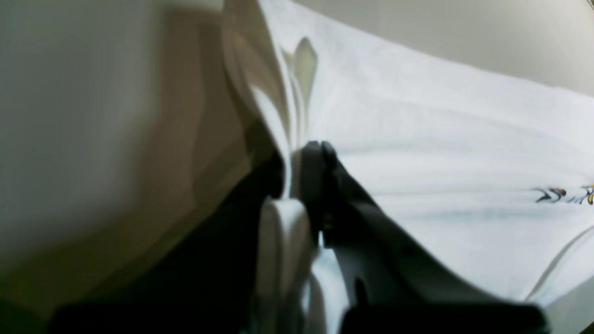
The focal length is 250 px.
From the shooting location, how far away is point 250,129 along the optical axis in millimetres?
129

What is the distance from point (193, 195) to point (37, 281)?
0.062 meters

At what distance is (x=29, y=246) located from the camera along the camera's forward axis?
0.306 ft

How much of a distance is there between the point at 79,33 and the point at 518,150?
11.36 inches

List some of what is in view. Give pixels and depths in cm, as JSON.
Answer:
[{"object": "T-shirt", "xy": [441, 153], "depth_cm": 17.2}]

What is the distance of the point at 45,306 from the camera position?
0.091 m

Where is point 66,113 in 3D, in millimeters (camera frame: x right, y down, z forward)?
(-99, -24, 105)

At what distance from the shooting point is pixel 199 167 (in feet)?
0.395

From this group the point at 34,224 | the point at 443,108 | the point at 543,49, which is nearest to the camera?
the point at 34,224

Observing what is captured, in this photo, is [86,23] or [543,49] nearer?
[86,23]

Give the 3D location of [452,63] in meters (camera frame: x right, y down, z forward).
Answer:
(0.118, -0.084, 0.197)

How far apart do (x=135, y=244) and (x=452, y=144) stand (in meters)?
0.194

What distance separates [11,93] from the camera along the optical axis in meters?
0.100

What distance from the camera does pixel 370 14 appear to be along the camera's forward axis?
0.601 feet

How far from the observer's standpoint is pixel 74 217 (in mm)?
100

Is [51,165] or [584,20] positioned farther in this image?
[584,20]

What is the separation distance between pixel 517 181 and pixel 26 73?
29.7 cm

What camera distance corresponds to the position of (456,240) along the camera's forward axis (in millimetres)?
168
